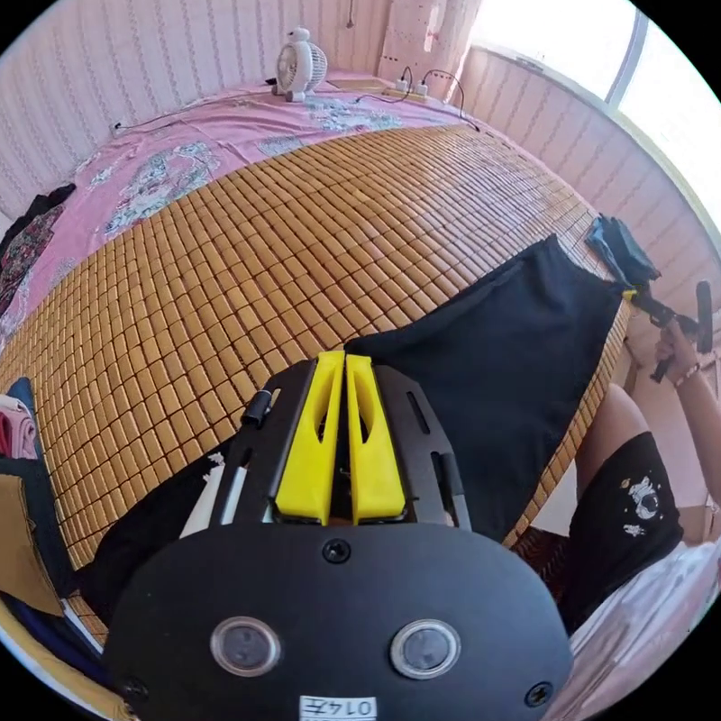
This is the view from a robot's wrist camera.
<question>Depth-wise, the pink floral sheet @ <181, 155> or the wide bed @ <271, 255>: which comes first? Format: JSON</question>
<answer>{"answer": "wide bed"}</answer>
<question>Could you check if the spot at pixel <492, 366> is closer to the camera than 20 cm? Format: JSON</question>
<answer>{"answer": false}</answer>
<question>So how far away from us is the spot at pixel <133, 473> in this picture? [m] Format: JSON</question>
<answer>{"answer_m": 0.222}</answer>
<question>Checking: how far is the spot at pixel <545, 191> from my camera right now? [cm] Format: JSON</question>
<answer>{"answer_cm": 57.3}</answer>
